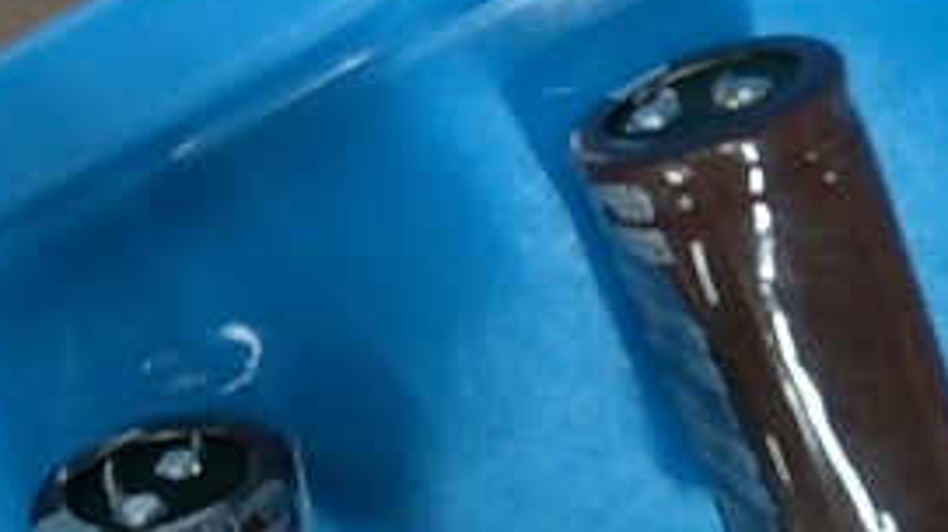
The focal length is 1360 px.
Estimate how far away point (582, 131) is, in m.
0.15
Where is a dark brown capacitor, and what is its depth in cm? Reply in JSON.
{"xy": [725, 169], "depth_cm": 13.4}
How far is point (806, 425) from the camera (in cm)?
14.4
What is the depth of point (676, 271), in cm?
14.1
